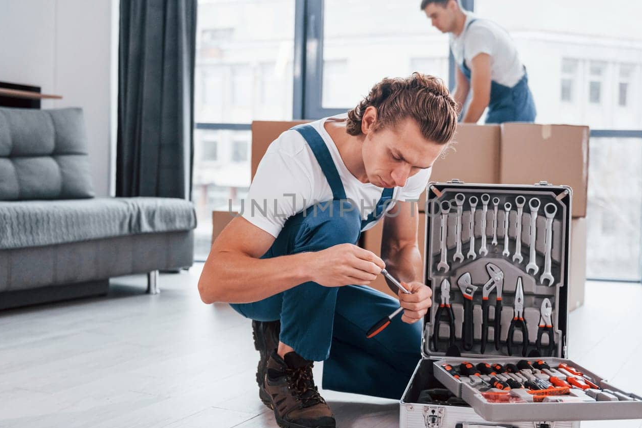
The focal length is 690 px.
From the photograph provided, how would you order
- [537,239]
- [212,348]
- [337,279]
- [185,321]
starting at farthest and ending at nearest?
[185,321] > [212,348] > [537,239] > [337,279]

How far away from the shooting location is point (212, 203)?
4592mm

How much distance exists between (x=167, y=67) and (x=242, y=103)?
537 millimetres

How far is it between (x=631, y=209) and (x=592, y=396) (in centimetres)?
295

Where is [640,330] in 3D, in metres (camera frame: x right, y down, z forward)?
(1.20, 0.44, 2.58)

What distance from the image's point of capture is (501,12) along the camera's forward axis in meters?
3.97

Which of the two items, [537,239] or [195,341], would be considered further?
[195,341]

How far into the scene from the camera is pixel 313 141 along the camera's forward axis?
141cm

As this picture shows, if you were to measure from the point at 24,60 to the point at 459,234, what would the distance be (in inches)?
129

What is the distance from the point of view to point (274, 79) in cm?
442

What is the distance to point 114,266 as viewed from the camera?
309cm

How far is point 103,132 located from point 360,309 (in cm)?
321

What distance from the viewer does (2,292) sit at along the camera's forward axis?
107 inches

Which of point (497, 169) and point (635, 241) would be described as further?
point (635, 241)

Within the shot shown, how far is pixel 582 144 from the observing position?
2811mm

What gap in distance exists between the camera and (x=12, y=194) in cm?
319

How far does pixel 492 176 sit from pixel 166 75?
2202mm

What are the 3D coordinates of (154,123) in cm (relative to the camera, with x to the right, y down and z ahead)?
(-101, -55, 422)

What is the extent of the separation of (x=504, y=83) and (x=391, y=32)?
1.26m

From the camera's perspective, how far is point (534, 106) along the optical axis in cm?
321

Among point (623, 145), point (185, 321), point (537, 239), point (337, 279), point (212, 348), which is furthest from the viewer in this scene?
point (623, 145)

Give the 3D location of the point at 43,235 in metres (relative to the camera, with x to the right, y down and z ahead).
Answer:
(-1.08, 0.08, 2.74)
